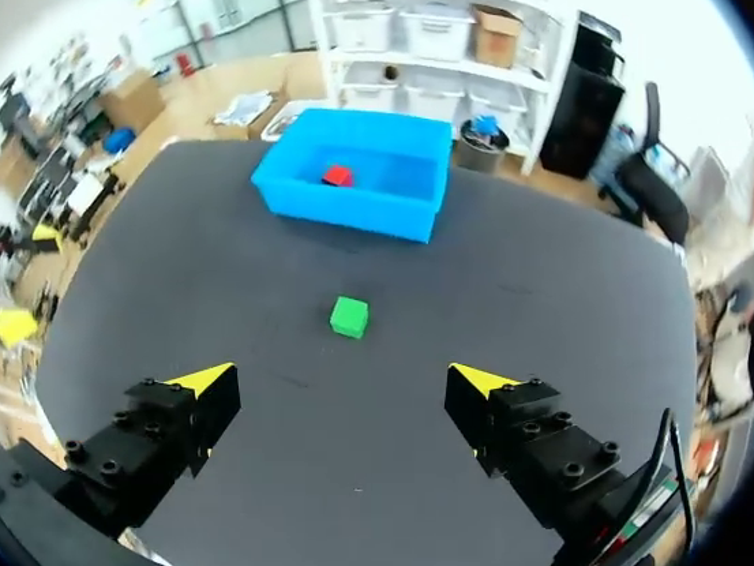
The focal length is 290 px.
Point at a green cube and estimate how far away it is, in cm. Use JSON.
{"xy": [348, 317], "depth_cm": 27.0}
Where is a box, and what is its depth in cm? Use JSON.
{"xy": [344, 210], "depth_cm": 32.8}
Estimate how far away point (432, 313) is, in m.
0.29
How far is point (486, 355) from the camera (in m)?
0.26
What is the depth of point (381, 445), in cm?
23.2
